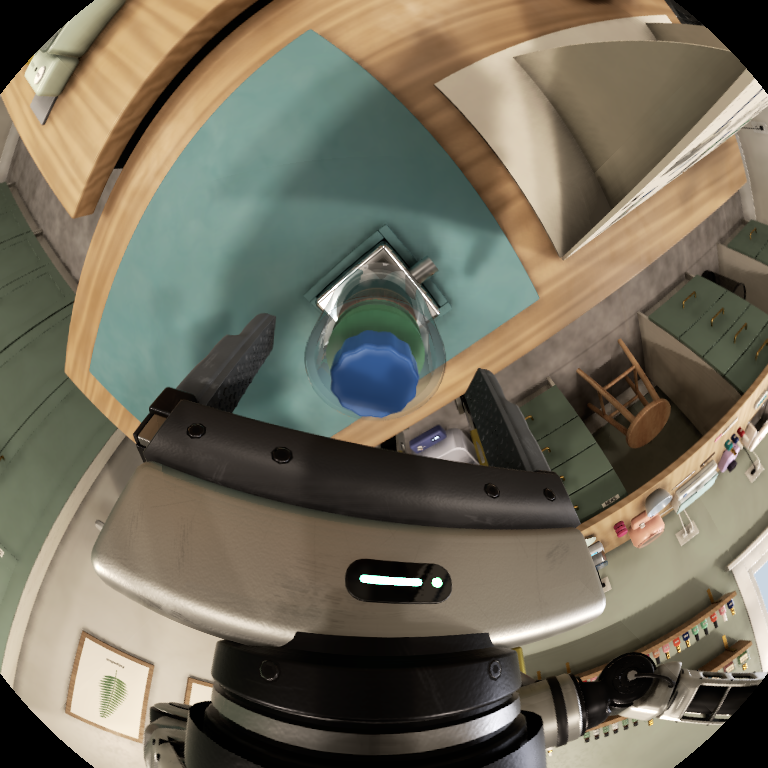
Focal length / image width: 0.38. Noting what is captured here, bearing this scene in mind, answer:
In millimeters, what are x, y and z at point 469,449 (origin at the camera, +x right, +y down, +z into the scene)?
(444, 340, 1436)

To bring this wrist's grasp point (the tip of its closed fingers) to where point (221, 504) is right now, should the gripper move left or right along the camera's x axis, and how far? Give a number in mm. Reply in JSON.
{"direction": "left", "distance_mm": 25}

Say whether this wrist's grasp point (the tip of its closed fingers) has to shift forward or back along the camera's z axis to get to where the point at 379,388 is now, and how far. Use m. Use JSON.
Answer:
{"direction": "back", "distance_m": 0.021}

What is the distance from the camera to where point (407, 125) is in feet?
0.51

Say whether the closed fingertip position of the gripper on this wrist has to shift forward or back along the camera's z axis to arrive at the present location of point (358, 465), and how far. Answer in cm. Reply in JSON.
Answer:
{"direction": "back", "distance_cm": 9.0}

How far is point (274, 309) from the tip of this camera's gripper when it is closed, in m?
0.14

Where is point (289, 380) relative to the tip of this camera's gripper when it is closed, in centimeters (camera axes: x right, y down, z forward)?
(-9.2, 1.1, 13.2)

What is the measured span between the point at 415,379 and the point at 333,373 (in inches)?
1.43

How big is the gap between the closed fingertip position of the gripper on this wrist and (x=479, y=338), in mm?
144

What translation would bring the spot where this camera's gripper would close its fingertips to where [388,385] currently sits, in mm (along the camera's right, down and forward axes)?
(6, 15, -22)

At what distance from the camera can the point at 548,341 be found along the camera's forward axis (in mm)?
1207

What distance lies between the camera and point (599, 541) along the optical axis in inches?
30.77

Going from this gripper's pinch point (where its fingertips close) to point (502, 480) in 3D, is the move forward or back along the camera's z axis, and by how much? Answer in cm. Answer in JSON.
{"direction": "back", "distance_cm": 8.3}

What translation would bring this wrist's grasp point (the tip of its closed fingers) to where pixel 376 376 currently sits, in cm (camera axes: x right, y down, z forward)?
(0.1, 1.1, -2.5)

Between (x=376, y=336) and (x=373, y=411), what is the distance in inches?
1.42

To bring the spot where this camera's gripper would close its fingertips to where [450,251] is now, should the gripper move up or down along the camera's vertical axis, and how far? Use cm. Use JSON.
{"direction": "up", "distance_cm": 9.3}

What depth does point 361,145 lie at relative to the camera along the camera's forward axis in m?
0.17

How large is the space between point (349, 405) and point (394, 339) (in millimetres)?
38

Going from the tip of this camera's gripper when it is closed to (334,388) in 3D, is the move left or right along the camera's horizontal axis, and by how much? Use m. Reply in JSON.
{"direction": "left", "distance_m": 0.019}

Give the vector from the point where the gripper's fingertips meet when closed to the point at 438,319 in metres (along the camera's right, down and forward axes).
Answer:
(0.052, -0.043, 0.096)
